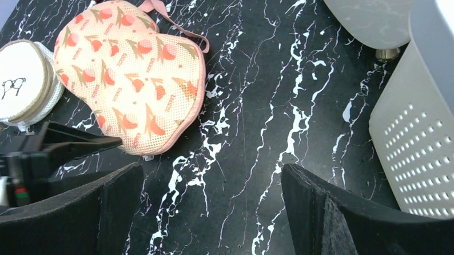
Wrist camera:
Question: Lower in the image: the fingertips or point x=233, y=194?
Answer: point x=233, y=194

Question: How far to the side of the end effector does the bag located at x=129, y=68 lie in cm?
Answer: left: 12.5

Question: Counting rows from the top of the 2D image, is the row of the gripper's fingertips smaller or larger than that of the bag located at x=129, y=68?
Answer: larger

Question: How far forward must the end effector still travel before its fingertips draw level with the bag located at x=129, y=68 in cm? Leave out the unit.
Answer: 22.7

